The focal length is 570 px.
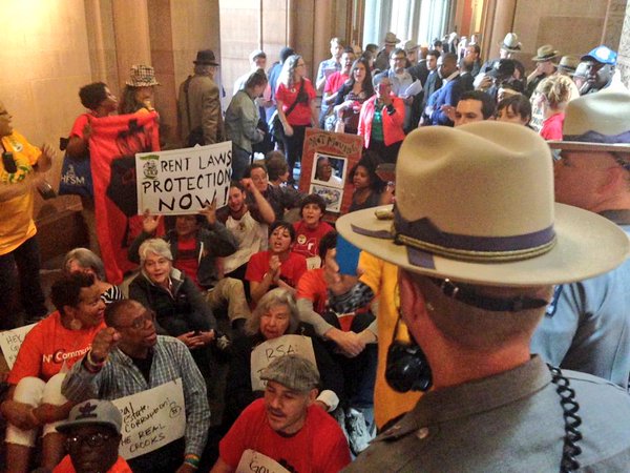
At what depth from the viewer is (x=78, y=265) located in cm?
359

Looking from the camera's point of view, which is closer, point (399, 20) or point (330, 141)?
point (330, 141)

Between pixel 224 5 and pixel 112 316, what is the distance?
9562 mm

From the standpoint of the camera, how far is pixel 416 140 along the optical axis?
1116 millimetres

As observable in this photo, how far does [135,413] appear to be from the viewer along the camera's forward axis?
9.29ft

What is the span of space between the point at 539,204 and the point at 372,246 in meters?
0.31

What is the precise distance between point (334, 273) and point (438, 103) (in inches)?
264

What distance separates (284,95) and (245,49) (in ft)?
12.1

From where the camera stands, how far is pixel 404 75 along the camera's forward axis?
30.6 ft

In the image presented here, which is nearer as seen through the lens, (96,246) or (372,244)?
(372,244)

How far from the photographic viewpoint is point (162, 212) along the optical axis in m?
4.60

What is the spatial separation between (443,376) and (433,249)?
0.23 metres

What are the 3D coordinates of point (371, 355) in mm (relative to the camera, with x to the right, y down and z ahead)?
(355, 752, 3605)

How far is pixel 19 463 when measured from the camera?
9.45ft

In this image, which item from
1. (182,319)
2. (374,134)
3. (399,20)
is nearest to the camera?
(182,319)

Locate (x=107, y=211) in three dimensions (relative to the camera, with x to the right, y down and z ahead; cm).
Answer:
(-170, -20, 467)

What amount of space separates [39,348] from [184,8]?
4796 mm

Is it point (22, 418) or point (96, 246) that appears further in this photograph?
point (96, 246)

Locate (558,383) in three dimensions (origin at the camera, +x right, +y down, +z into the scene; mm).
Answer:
(441, 266, 1036)

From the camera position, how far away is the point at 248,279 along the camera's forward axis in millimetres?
4441

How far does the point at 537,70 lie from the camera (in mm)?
9484

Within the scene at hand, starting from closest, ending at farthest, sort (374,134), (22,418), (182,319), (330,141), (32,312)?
(22,418)
(182,319)
(32,312)
(330,141)
(374,134)

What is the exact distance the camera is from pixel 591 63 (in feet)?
22.5
